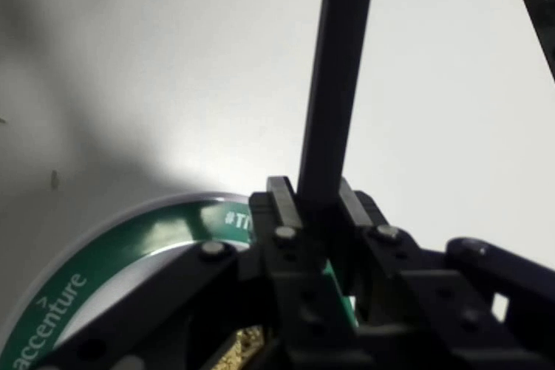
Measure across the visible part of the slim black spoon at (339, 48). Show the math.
Physical size: about 1.2 cm
Opposite edges: (315, 45), (361, 52)
Size in the image = sqrt((361 - 315)^2 + (52 - 45)^2) = 47 px
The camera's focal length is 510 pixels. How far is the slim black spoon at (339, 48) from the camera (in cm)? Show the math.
Distance = focal length * physical size / size in the image = 510 * 1.2 / 47 = 13.0 cm
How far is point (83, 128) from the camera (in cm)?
22.8
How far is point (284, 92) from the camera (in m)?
0.27
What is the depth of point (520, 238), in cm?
35.3
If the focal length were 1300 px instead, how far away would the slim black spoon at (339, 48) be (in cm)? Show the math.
Distance = focal length * physical size / size in the image = 1300 * 1.2 / 47 = 33.2 cm
